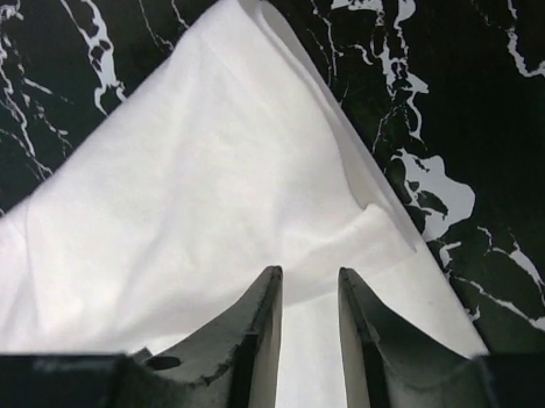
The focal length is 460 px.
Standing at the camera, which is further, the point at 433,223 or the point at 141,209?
the point at 141,209

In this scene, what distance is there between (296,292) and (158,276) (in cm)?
8.5

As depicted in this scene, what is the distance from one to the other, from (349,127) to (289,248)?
2.60 inches

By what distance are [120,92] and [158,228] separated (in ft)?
0.233

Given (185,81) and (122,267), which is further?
(122,267)

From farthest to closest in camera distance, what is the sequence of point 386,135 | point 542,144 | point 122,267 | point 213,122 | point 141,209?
point 122,267, point 141,209, point 213,122, point 386,135, point 542,144

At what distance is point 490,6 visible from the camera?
0.501 ft

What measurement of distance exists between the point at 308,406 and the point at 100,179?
17.1 centimetres

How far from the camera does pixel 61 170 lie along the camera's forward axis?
0.246 metres

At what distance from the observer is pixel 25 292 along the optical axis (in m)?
0.325

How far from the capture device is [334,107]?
0.189 m

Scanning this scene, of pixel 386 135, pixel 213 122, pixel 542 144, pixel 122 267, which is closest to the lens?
pixel 542 144

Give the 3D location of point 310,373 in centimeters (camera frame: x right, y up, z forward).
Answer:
(2.1, -9.5, 25.2)

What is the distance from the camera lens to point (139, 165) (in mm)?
230

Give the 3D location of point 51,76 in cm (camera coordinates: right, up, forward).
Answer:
(-11.2, 6.5, 24.5)

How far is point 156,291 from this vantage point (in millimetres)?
271

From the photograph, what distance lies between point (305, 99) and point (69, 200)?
0.142 m

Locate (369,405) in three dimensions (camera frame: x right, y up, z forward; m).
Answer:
(0.016, -0.033, 0.072)

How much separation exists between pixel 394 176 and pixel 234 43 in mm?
84

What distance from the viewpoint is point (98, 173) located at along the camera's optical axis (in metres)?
0.238

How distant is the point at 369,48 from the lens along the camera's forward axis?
0.175 m

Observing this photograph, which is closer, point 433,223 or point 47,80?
point 433,223

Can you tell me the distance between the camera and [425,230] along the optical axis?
0.633ft
